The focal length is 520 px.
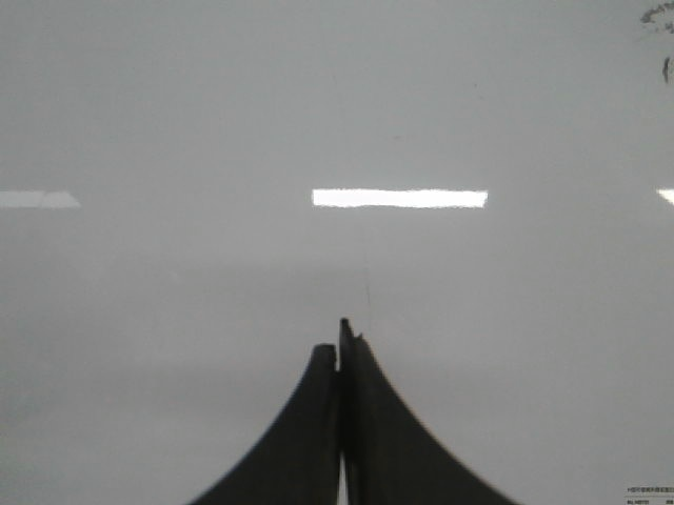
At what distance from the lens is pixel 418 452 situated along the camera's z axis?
0.072 meters

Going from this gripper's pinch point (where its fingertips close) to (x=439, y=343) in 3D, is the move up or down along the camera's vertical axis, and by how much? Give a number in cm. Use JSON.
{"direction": "down", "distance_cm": 3.1}

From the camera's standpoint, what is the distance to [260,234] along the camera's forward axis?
0.321m

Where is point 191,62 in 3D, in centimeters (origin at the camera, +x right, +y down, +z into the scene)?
(-8.8, -10.9, 32.1)

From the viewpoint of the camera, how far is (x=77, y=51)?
1.066 feet

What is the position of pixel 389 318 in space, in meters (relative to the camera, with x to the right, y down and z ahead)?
(0.034, 0.048, 0.318)

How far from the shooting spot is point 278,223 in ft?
1.050

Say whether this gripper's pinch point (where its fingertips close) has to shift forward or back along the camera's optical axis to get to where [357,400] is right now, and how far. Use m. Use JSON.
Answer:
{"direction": "back", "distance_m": 0.029}

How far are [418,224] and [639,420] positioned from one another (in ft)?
0.582

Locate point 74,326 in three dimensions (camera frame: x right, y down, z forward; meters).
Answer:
(-0.165, 0.055, 0.333)

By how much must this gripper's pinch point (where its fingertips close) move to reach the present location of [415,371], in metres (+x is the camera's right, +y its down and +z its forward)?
(0.047, 0.049, 0.202)

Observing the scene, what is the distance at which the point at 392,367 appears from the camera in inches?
12.57

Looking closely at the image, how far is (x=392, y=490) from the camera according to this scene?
6.3cm

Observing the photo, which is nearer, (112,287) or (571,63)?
(571,63)

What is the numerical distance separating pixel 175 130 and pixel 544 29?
230 millimetres

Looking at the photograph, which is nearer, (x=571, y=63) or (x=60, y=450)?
(x=571, y=63)

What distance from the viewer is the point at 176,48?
32.1 centimetres

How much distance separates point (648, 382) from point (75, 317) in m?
0.355

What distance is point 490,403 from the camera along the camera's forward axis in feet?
1.043

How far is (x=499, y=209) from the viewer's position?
31.1 cm

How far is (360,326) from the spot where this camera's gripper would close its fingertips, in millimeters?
204

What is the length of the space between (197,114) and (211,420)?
19.2cm

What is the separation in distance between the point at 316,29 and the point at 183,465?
28.7cm

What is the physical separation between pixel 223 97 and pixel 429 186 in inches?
5.40
